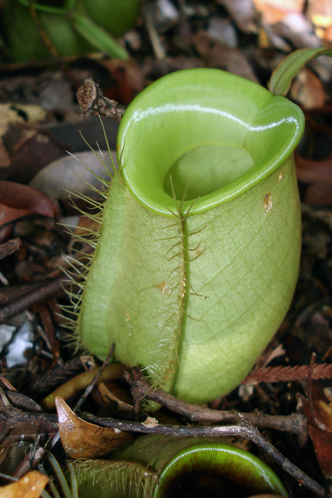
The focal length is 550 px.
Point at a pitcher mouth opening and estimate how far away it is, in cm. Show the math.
Pixel: (202, 140)
Endpoints: (119, 161), (301, 113)
Span in the image = √((301 - 119)² + (161 - 113)²) = 188 px
Actual span ≈ 4.2 cm
Distance = focal length × actual span / span in the image = 550 × 4.2 / 188 = 12.3 cm
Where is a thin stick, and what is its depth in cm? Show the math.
Pixel: (210, 413)
Endpoints: (125, 379), (306, 431)
Span in the image = √((306 - 125)² + (431 - 379)²) = 188 px
Actual span ≈ 4.4 cm
Distance = focal length × actual span / span in the image = 550 × 4.4 / 188 = 12.9 cm
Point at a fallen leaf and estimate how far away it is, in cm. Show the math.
Pixel: (73, 174)
Endpoints: (30, 186), (116, 161)
Span in the image = √((116 - 30)² + (186 - 161)²) = 90 px
Actual span ≈ 2.6 cm
Distance = focal length × actual span / span in the image = 550 × 2.6 / 90 = 15.9 cm
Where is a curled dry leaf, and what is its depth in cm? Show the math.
Pixel: (86, 435)
Endpoints: (58, 420), (117, 448)
Span in the image = √((117 - 58)² + (448 - 420)²) = 65 px
Actual span ≈ 1.4 cm
Distance = focal length × actual span / span in the image = 550 × 1.4 / 65 = 11.8 cm
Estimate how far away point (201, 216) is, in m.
0.11
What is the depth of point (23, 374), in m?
0.14
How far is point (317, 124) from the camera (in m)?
0.21
